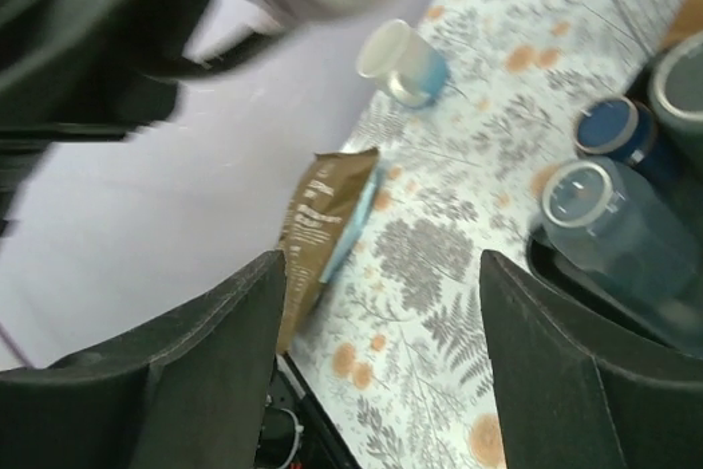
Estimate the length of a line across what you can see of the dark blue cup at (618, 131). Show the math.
Real span ≈ 7.7 cm
Edge pixels: (577, 116), (676, 154)
Apparent span = sqrt((676 - 577)^2 + (154 - 116)^2) = 106 px
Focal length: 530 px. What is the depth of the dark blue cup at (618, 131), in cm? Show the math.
Depth = focal length * real span / apparent span = 530 * 7.7 / 106 = 38.5 cm
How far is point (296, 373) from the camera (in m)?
0.654
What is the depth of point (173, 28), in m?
0.155
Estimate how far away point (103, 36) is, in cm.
14.8
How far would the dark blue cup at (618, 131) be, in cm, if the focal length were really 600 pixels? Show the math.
Depth = focal length * real span / apparent span = 600 * 7.7 / 106 = 43.6 cm
